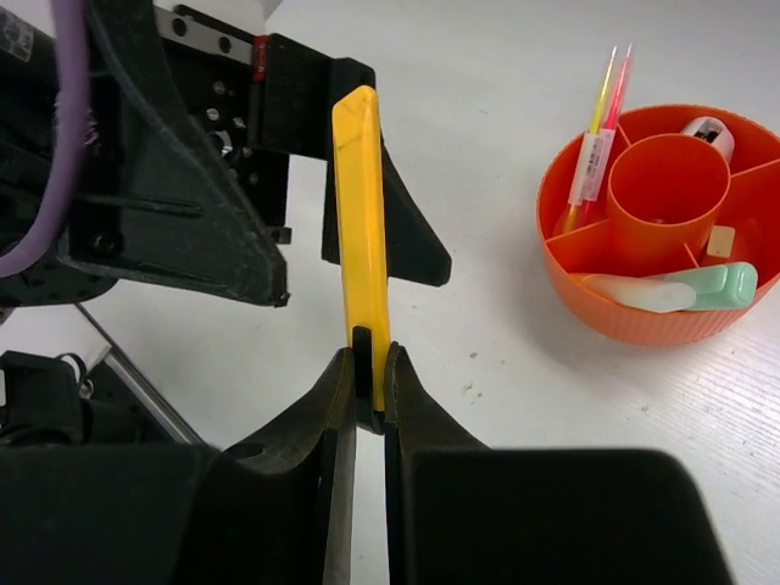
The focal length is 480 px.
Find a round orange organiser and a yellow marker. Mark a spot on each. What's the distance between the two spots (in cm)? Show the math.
Round orange organiser: at (670, 188), depth ≈ 30.2 cm
Yellow marker: at (356, 115), depth ≈ 12.3 cm
Offset in the image plane ≈ 18.6 cm
Depth offset = 30.2 - 12.3 = 17.9 cm
Total distance = √(offset in the image plane² + depth offset²) = √(18.6² + 17.9²) = 25.8 cm
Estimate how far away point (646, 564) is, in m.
0.029
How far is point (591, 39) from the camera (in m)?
0.471
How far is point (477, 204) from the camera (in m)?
0.446
